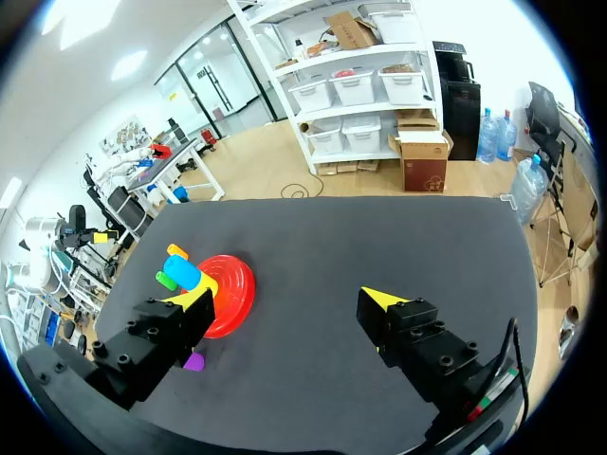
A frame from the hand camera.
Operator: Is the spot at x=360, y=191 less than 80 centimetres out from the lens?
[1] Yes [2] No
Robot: 2
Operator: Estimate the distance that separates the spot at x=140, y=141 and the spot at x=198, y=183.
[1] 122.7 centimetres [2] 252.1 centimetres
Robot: 2
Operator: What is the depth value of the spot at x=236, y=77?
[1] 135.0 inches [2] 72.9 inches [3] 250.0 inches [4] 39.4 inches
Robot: 1
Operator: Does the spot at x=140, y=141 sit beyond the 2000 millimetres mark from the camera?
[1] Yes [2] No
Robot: 1
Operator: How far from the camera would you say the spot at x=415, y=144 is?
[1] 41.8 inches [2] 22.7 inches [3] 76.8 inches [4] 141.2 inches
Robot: 1
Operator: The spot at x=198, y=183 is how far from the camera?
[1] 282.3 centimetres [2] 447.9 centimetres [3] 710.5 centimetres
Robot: 1
